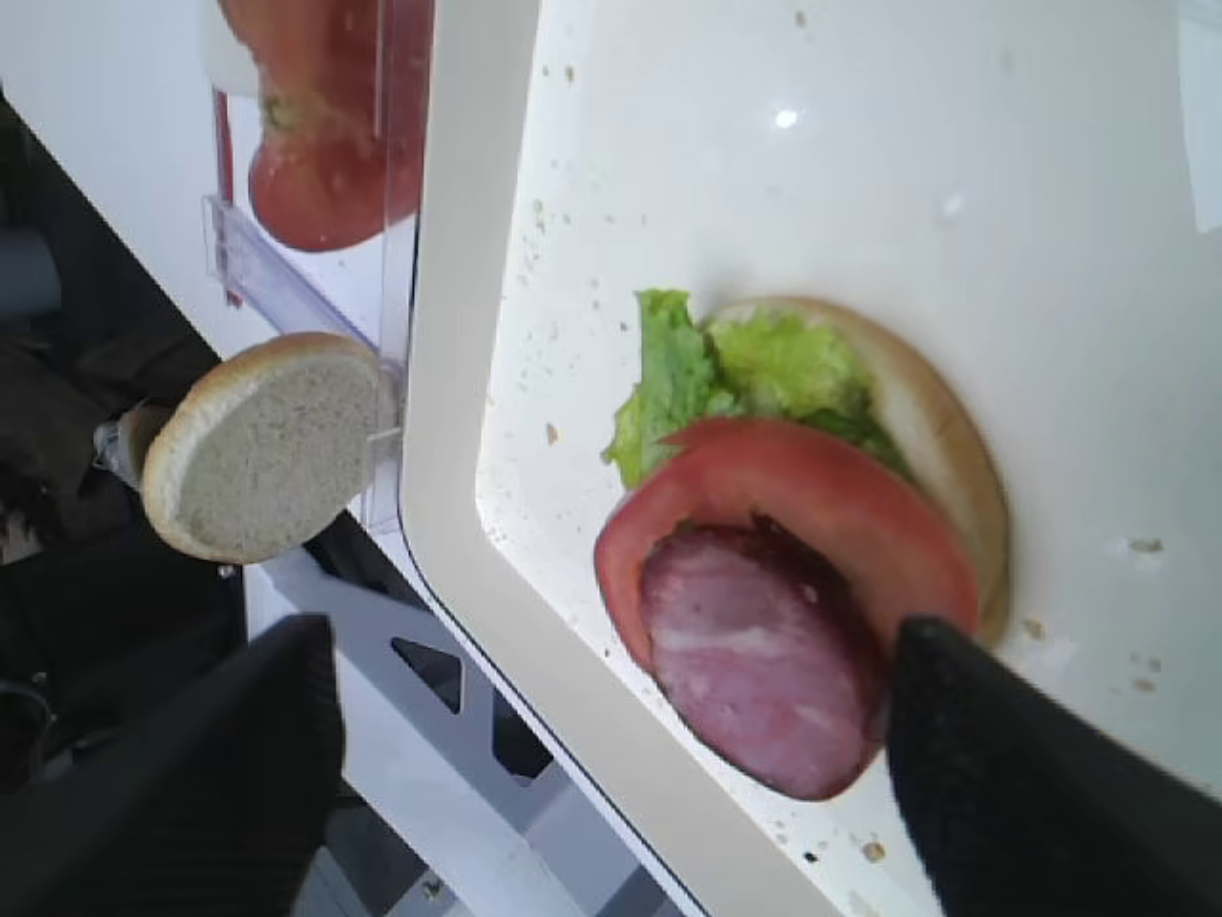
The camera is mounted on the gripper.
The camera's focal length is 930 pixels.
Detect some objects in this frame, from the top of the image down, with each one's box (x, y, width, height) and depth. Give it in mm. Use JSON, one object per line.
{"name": "white tray", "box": [401, 0, 821, 917], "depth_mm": 153}
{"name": "clear plastic holder", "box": [204, 0, 228, 533], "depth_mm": 337}
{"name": "red tomato slice", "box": [220, 0, 213, 136], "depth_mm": 234}
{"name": "red tomato slice", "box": [250, 126, 172, 126], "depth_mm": 250}
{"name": "green lettuce leaf", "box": [603, 290, 134, 199], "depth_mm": 197}
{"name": "green lettuce leaf", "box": [708, 313, 163, 107], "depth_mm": 177}
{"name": "green lettuce leaf", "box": [703, 386, 45, 30], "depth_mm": 188}
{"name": "red tomato slice", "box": [596, 418, 382, 254], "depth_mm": 160}
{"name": "red ham slice", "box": [642, 527, 246, 273], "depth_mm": 171}

